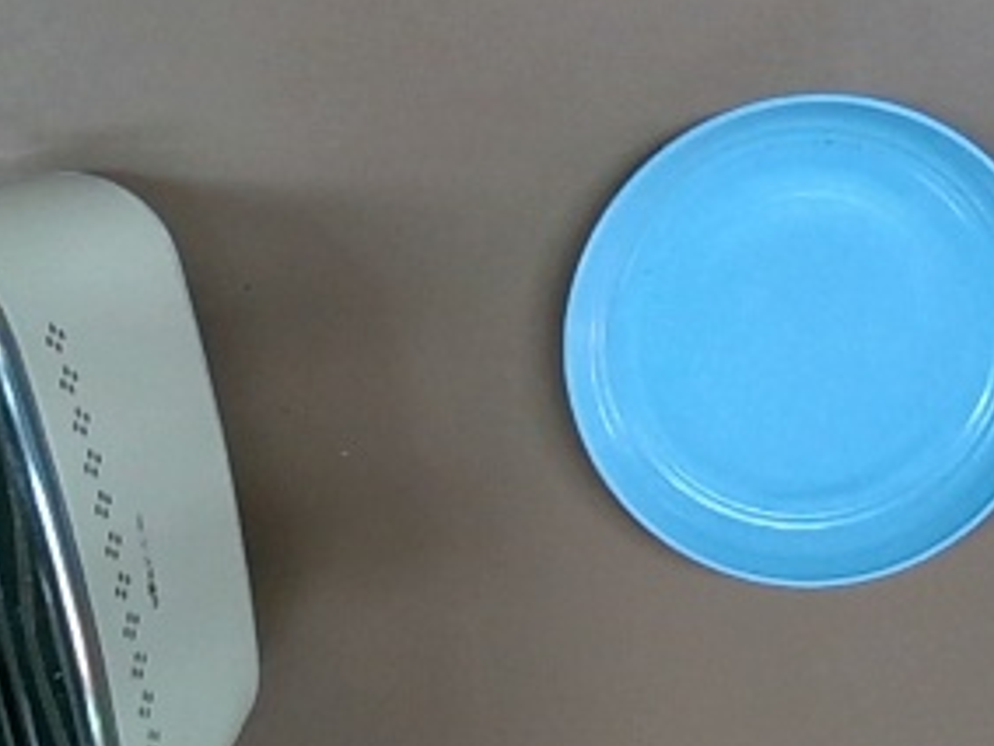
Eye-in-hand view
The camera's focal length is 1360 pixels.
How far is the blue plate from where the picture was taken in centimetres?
55.0
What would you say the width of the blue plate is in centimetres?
19.8
